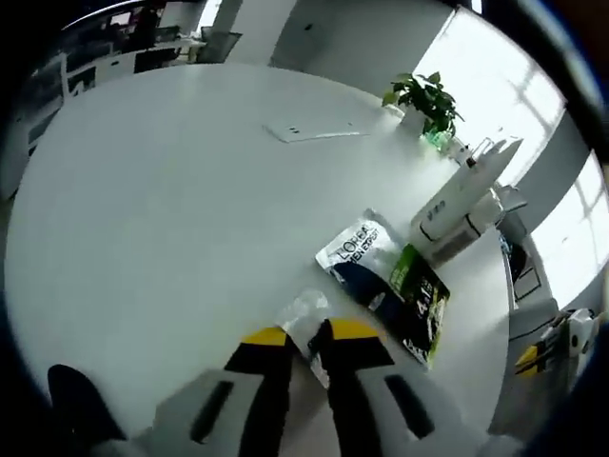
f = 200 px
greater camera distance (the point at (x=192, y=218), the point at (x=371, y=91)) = the point at (x=371, y=91)
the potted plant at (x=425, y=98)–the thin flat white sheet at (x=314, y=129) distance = 31.1 inches
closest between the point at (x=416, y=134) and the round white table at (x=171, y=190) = the round white table at (x=171, y=190)
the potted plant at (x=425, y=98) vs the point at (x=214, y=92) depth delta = 14.7 inches
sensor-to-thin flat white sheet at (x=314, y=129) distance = 12.9 inches
